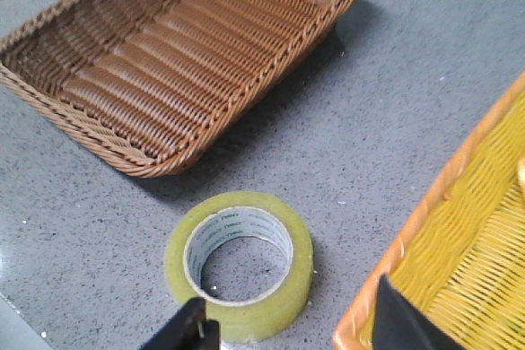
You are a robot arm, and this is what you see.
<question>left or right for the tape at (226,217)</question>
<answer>left</answer>
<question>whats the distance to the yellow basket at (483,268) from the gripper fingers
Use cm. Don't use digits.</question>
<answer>twenty-eight centimetres</answer>
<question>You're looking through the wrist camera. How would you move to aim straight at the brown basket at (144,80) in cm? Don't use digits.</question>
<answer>left fifteen centimetres; up three centimetres</answer>
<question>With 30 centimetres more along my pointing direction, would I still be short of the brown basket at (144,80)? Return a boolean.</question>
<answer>true</answer>
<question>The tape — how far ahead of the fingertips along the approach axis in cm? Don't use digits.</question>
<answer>twenty-three centimetres</answer>
